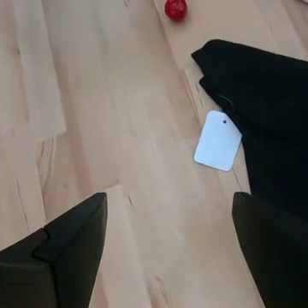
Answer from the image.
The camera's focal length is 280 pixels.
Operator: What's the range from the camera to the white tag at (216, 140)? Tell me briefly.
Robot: Approximately 259 millimetres.
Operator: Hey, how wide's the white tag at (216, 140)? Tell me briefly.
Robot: Approximately 37 millimetres.
